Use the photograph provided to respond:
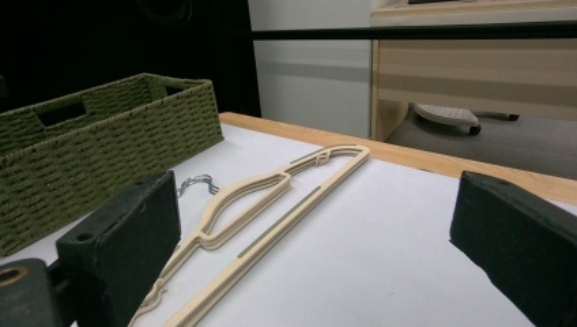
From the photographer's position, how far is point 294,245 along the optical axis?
1.102ft

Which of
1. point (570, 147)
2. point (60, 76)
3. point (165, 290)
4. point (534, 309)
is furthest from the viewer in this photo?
point (570, 147)

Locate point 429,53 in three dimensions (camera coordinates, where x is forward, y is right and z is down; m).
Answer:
(1.298, 0.624, -0.482)

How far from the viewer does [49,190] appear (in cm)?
39.2

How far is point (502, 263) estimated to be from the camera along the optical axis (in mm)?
76

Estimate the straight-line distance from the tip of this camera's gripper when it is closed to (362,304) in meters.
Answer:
0.202

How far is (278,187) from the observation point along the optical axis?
41.8cm

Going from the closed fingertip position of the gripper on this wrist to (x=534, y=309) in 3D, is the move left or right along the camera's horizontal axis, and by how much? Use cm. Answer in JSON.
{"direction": "right", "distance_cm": 4.9}

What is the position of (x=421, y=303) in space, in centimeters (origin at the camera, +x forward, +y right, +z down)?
(25.8, 11.7, 12.3)

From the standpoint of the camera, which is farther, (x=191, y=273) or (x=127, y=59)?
(x=127, y=59)

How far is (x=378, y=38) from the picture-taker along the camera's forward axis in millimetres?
1081

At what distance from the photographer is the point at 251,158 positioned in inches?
20.74

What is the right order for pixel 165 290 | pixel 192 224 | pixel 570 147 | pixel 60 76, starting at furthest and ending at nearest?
pixel 570 147 → pixel 60 76 → pixel 192 224 → pixel 165 290

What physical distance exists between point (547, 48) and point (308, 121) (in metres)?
1.116

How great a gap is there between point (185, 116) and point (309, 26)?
1.178 meters

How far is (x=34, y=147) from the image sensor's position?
37.0cm

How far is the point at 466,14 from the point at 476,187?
132.9 cm

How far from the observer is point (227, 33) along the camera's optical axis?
141.6cm

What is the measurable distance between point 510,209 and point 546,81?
140.4 centimetres

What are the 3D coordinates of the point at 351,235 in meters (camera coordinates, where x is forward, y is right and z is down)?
(0.339, 0.073, 0.082)

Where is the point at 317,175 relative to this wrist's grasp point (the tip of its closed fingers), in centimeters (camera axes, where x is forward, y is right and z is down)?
(34.3, 3.7, 1.2)

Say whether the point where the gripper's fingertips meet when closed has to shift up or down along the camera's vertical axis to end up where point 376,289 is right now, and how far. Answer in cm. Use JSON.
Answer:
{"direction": "down", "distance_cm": 11.2}

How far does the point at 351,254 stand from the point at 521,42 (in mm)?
1239

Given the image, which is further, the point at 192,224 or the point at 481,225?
the point at 192,224

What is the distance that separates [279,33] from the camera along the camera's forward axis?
4.434 ft

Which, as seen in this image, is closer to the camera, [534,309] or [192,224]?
[534,309]

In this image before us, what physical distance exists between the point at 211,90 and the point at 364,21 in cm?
107.9
